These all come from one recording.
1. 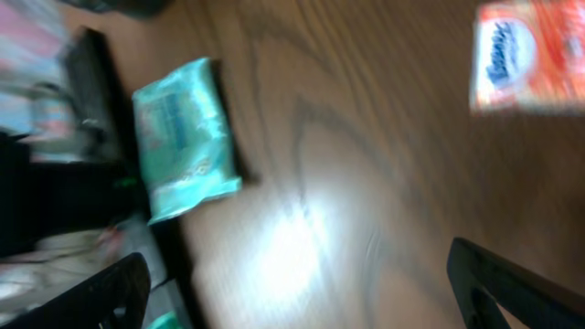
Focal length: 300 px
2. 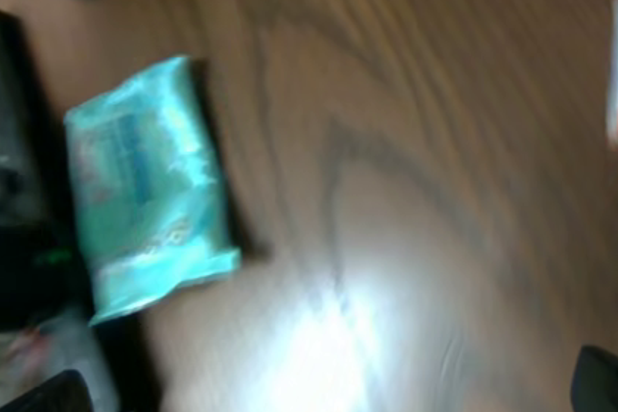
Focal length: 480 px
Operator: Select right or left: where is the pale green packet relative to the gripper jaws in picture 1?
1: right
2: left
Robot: 2: left
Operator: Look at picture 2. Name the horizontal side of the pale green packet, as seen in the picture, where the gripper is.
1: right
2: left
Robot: 1: right
